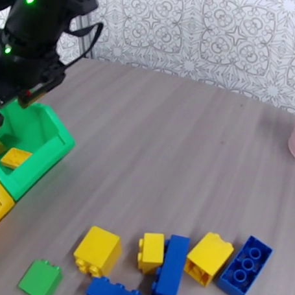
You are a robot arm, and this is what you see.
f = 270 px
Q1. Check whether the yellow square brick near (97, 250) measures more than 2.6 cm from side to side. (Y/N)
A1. Y

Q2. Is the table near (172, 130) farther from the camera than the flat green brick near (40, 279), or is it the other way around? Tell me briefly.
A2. Farther: the table

